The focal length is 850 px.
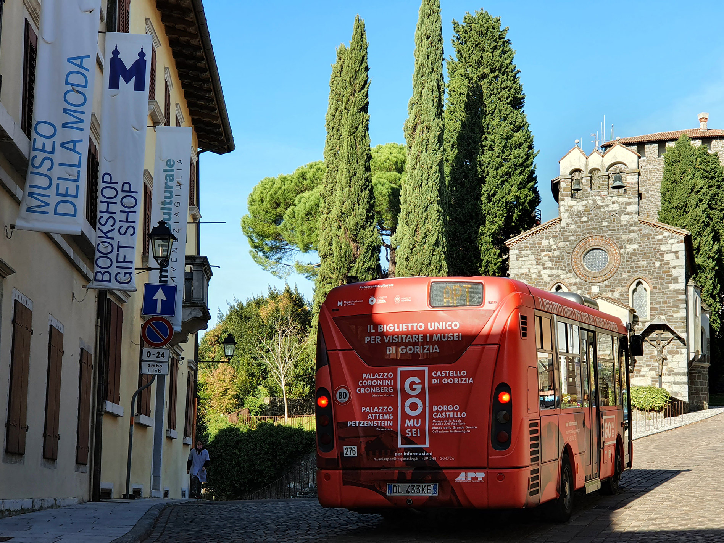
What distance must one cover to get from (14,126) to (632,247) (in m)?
36.0

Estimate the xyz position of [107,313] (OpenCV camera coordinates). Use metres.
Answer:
(-4.21, 0.70, 14.15)

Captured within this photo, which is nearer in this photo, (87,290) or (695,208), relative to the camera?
(87,290)

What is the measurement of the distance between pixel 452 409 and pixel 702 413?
3308cm

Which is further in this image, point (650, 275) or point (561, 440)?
point (650, 275)

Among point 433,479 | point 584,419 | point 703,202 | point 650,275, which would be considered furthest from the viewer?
point 703,202

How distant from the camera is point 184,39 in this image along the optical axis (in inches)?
791

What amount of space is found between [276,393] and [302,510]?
124ft

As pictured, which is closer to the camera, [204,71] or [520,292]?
[520,292]

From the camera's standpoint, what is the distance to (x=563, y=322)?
404 inches

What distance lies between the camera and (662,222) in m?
48.2

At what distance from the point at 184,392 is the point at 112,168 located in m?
14.3

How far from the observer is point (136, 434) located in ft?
55.4

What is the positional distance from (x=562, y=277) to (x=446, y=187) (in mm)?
9467

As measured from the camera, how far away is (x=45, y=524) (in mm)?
8829

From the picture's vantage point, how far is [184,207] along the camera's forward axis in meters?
17.2

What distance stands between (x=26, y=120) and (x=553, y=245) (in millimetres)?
35165

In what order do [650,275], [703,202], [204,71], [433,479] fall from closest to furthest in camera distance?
[433,479], [204,71], [650,275], [703,202]

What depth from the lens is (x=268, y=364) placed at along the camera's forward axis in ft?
161

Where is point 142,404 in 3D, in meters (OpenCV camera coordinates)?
(-4.46, 2.69, 17.30)

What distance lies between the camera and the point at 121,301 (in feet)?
50.1

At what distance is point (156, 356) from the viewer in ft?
45.8

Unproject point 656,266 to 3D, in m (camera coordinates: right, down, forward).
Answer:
(13.93, -0.25, 40.24)
